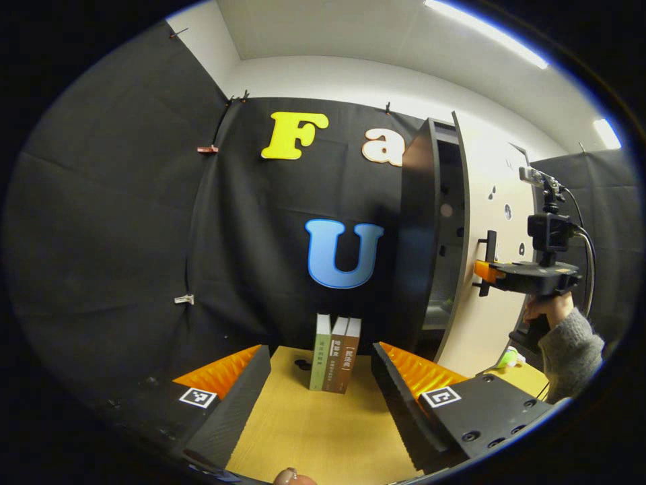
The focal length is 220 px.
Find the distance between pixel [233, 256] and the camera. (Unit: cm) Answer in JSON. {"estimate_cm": 82.3}
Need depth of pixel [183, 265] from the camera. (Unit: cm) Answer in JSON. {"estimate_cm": 67.8}
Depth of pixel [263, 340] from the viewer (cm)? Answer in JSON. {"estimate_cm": 85.7}
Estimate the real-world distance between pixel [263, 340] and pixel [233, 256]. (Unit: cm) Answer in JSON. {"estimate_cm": 45.3}
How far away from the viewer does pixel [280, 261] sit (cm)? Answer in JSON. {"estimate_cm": 85.7}
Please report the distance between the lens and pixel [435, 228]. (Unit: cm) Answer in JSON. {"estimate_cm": 46.5}
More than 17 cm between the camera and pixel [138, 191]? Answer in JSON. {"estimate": true}
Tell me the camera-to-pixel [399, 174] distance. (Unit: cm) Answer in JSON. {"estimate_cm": 93.7}
